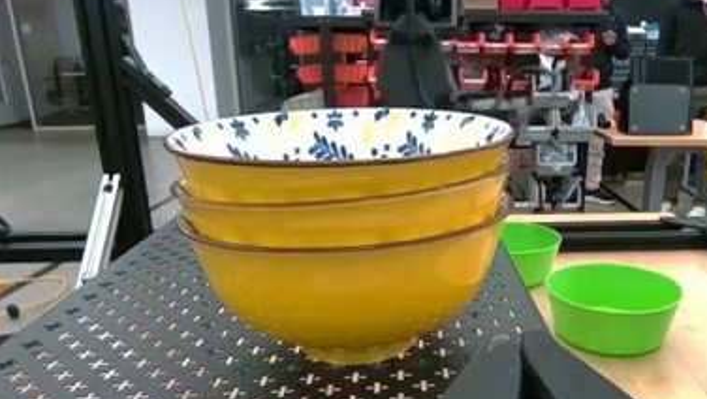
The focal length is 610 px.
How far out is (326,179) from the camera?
174mm

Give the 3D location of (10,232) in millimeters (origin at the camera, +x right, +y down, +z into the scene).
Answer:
(-486, 51, 953)

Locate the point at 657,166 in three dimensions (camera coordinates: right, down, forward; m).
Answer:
(1.529, -0.172, 2.900)

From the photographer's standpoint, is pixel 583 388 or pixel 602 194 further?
pixel 602 194

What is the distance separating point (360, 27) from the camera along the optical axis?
343.0 cm

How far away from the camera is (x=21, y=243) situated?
36.47 inches

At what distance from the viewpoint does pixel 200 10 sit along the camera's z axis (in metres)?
4.86

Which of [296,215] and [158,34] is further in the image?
[158,34]

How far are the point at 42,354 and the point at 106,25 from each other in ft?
2.09

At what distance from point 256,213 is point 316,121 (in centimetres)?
11.1

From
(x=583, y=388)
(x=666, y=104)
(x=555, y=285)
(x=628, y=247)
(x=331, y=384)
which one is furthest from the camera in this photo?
(x=666, y=104)

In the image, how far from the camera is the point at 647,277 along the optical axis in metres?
0.56

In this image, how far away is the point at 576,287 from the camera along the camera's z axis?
0.57m

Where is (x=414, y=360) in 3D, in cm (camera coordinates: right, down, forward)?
(2.4, 6.2, 23.1)

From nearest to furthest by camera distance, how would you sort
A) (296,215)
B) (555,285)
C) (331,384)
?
(296,215), (331,384), (555,285)

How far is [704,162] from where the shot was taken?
112.45 inches

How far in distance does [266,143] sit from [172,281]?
104mm

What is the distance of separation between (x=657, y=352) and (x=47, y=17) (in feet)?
16.93

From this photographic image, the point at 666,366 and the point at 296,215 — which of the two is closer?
the point at 296,215

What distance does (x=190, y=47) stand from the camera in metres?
4.88

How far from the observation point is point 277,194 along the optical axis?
0.18m

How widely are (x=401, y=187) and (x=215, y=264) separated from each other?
69 mm

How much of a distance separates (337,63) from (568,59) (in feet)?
4.10
